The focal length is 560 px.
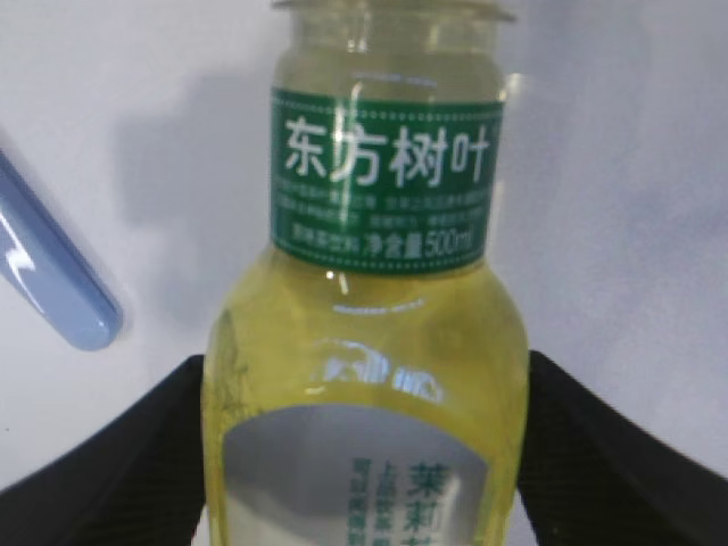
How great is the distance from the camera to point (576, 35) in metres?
0.123

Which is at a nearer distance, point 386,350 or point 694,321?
point 386,350

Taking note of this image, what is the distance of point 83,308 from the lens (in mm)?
147

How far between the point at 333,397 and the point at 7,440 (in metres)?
0.137

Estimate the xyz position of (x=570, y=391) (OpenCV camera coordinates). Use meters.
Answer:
(0.035, 0.024, 0.097)

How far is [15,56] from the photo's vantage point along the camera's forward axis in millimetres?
129

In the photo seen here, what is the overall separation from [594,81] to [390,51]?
0.068 metres

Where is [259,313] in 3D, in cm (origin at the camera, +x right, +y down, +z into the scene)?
(-1.8, 1.0, 9.4)

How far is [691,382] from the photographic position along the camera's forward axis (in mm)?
152

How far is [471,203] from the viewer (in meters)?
0.091

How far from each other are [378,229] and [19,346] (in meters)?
0.125

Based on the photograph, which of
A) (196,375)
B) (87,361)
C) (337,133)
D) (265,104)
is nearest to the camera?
(337,133)

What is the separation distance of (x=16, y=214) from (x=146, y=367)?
0.052 m

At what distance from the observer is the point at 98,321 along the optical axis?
149 mm

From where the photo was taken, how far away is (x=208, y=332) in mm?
153

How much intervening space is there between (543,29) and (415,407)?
8.7 centimetres

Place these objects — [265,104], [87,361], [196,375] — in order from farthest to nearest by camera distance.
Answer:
[87,361], [265,104], [196,375]

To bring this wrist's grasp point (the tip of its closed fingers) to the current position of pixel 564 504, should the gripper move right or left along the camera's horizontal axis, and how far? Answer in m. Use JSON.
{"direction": "right", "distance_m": 0.034}

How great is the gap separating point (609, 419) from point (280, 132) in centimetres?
6.9

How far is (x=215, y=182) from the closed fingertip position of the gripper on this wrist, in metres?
0.058

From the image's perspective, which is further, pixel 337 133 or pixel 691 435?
pixel 691 435

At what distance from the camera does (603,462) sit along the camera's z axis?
78 millimetres

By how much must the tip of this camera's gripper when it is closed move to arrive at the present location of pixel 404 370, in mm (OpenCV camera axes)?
(7, -7, -34)

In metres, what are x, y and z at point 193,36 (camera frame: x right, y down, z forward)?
(-0.039, -0.048, 0.126)

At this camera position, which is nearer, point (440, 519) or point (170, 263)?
point (440, 519)

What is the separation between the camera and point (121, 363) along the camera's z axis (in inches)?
6.20

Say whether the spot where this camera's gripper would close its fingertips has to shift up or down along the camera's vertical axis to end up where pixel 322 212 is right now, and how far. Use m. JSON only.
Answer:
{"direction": "up", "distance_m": 0.032}
